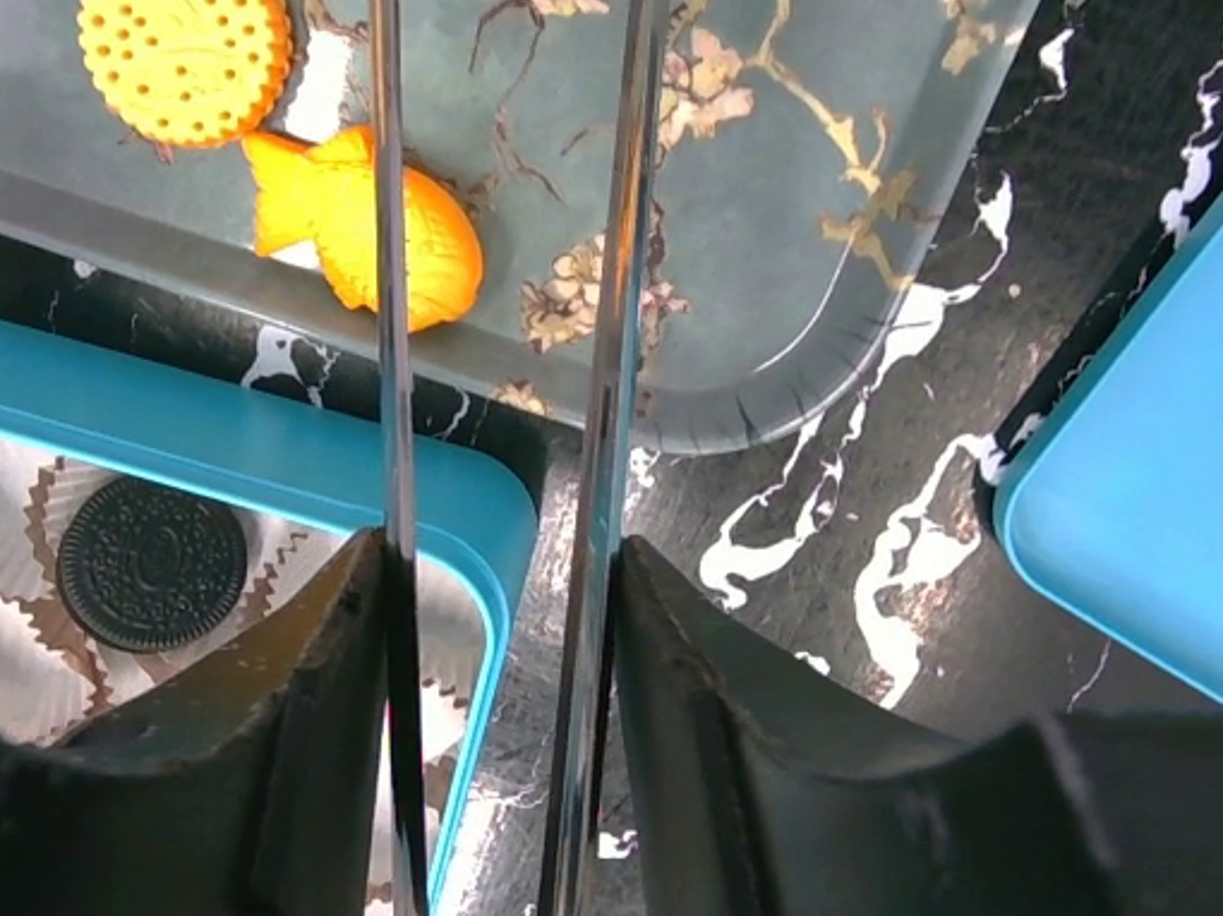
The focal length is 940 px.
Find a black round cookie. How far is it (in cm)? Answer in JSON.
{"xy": [152, 557], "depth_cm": 23.9}
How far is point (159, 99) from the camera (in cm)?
21.3
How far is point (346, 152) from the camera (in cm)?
20.8
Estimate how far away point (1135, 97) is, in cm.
20.1
